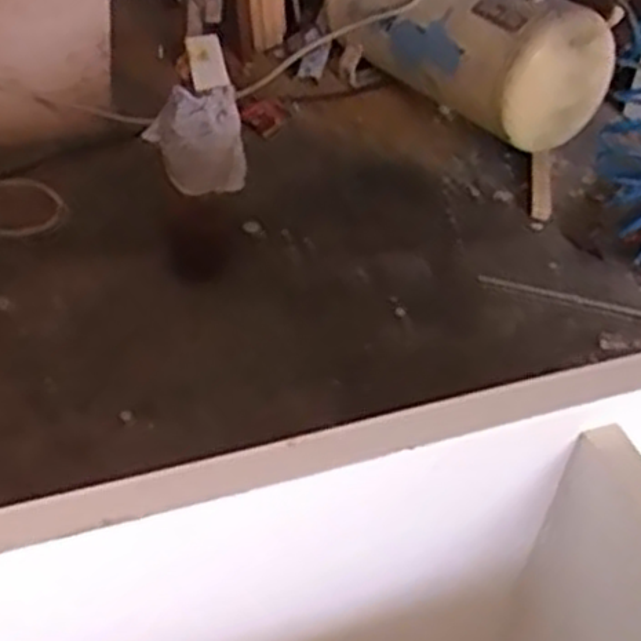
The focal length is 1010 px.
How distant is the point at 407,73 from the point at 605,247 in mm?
441

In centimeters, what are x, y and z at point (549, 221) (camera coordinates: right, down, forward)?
(35.9, -15.7, 159.4)

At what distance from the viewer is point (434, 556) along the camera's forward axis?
0.554 m

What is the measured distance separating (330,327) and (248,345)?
0.385 feet

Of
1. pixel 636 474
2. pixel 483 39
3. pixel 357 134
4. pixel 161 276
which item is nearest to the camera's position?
pixel 636 474

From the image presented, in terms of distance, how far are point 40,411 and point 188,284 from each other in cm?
28.9

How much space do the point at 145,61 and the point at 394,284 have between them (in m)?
0.692

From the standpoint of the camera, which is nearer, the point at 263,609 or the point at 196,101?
the point at 263,609

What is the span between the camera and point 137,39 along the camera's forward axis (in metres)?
1.790

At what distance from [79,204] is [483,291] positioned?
599 mm

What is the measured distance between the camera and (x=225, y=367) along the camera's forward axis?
127.8 cm

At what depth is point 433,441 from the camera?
1.596 feet

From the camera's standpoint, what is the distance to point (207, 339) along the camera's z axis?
130.7 centimetres

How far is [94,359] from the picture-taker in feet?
4.155

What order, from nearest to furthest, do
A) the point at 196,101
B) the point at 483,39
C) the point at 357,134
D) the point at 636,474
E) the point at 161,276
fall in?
the point at 636,474 < the point at 196,101 < the point at 161,276 < the point at 483,39 < the point at 357,134

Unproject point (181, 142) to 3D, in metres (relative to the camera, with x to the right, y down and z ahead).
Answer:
(-0.171, -0.218, 1.219)

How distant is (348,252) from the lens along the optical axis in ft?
4.768

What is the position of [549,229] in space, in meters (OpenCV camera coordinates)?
(0.358, -0.143, 1.588)

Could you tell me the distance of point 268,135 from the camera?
64.95 inches

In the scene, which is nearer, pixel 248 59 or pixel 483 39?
pixel 483 39

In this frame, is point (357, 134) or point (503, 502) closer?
point (503, 502)

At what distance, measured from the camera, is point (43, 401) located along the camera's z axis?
119.9cm

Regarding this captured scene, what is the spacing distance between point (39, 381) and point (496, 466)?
2.654 ft
